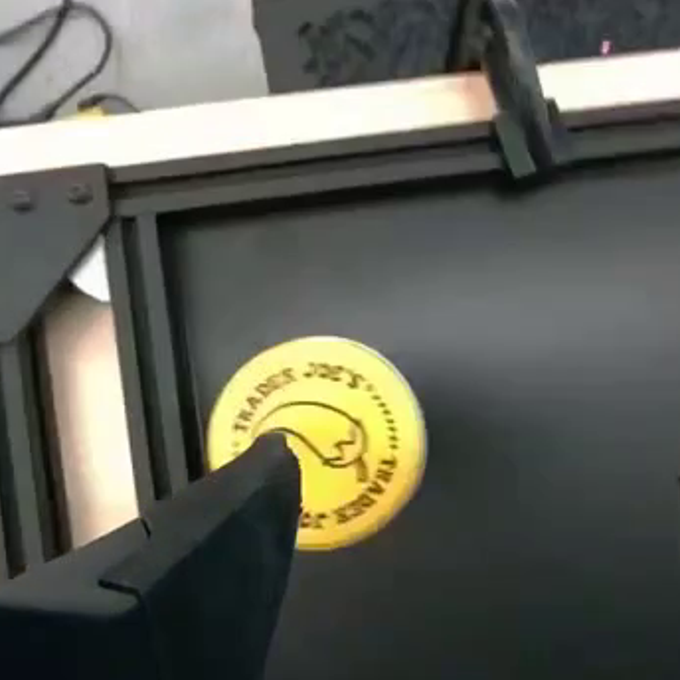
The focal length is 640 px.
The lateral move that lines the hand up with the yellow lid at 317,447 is thirty-five millimetres to the left.
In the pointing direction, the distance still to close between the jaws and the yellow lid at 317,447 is thirty millimetres.
